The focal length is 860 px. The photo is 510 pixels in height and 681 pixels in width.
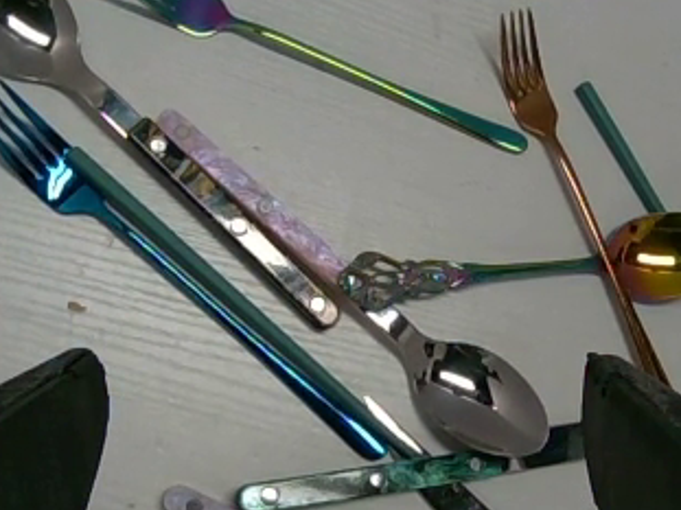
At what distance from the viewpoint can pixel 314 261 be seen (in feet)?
1.182

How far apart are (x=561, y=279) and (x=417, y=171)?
0.284 ft

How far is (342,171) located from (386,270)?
0.163 ft

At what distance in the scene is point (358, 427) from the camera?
358 millimetres

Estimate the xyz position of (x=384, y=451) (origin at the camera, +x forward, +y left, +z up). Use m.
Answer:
(0.360, -0.019, -0.083)

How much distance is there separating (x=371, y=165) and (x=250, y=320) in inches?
3.59

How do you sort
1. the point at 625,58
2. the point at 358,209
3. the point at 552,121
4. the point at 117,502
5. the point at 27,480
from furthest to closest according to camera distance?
the point at 625,58 > the point at 552,121 > the point at 358,209 > the point at 117,502 > the point at 27,480

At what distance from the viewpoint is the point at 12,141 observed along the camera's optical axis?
0.342 m

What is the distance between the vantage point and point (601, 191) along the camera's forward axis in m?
0.423

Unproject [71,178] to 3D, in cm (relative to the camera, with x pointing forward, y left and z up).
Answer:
(34.5, 10.7, 3.0)

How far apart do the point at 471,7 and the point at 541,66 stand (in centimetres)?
4.6

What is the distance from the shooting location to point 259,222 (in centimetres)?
35.8

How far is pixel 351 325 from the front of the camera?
0.371m

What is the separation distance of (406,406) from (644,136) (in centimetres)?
19.3

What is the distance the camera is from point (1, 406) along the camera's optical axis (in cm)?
11.4

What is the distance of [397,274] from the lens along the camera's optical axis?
1.216ft

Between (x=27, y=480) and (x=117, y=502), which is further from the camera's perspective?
(x=117, y=502)

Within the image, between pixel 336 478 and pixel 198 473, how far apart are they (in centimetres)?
5.5

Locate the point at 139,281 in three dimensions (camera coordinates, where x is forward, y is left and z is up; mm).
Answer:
(348, 81, -11)

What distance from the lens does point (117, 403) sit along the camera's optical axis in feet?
1.101

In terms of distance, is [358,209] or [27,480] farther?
[358,209]

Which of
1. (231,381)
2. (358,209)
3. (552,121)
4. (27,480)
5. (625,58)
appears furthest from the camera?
(625,58)
